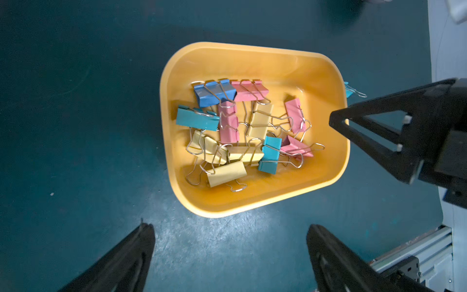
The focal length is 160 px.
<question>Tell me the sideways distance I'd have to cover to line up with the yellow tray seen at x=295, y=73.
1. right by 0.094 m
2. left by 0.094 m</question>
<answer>1</answer>
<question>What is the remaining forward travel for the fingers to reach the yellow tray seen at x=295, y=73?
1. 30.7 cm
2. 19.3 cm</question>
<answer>2</answer>
